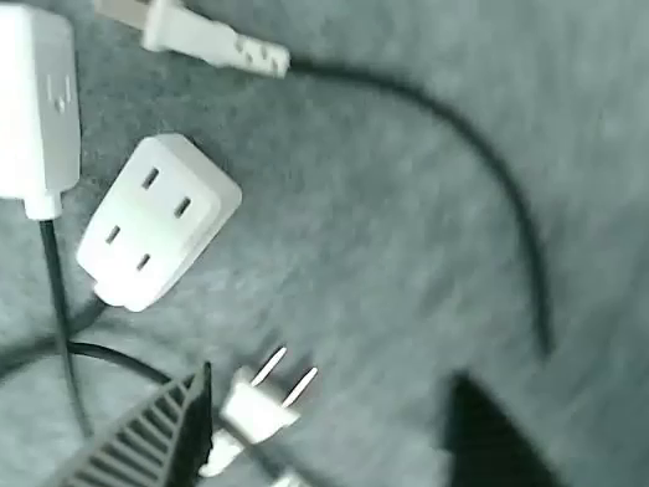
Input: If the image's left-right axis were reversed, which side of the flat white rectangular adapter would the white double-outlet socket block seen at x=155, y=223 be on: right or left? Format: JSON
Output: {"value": "left"}
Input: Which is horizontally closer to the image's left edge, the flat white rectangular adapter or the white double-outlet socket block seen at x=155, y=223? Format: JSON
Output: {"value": "the flat white rectangular adapter"}
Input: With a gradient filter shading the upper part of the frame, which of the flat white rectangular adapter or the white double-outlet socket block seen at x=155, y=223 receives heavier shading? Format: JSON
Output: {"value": "the flat white rectangular adapter"}
